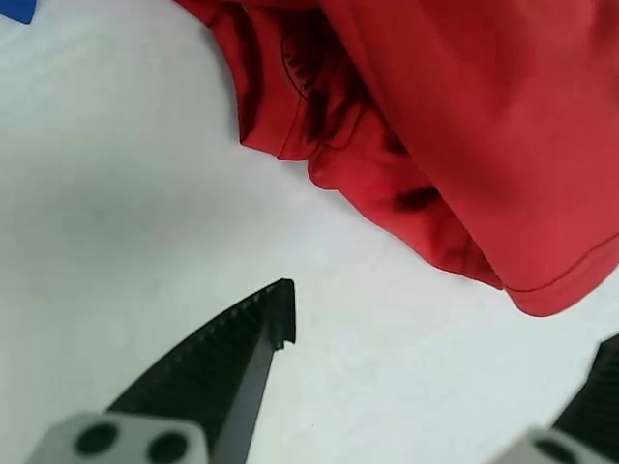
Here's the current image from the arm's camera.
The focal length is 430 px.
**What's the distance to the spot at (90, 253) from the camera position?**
About 167 mm.

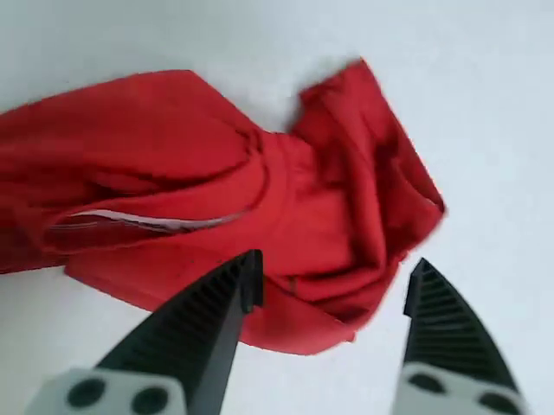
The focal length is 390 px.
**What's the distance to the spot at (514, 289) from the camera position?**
About 269 mm.

